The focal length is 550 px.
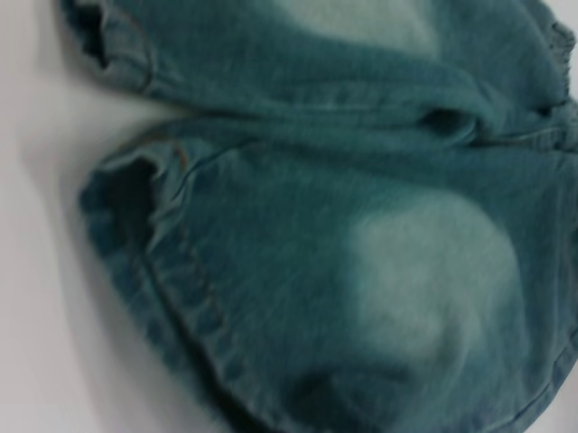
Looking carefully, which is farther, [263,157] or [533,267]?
[533,267]

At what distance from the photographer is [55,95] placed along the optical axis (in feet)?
0.572

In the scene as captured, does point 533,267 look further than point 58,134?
Yes

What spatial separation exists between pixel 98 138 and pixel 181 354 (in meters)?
0.076

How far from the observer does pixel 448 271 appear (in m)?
0.318

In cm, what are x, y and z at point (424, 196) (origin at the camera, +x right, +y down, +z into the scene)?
(7.8, -1.3, 30.4)

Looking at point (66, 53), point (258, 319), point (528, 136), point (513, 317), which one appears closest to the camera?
point (66, 53)

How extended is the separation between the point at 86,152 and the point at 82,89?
0.070 feet

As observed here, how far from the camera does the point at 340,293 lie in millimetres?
243

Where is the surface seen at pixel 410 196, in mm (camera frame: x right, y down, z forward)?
(68, -13, 294)

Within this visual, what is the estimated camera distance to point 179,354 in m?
0.182

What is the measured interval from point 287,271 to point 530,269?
252 mm

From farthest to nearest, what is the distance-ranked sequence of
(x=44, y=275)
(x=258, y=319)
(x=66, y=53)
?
(x=258, y=319) → (x=66, y=53) → (x=44, y=275)

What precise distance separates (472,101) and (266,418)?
21.5 centimetres

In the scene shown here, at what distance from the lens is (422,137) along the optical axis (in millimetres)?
290

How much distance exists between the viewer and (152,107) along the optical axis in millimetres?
199

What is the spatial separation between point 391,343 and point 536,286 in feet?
0.630

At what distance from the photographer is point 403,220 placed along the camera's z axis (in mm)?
291

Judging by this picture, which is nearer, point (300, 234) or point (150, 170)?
point (150, 170)

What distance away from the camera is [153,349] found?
17.7 cm

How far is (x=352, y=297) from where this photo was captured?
249 millimetres

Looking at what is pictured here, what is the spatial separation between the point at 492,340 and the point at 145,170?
0.250m

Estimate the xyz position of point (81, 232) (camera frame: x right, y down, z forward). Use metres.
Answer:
(-0.062, 0.004, 0.170)
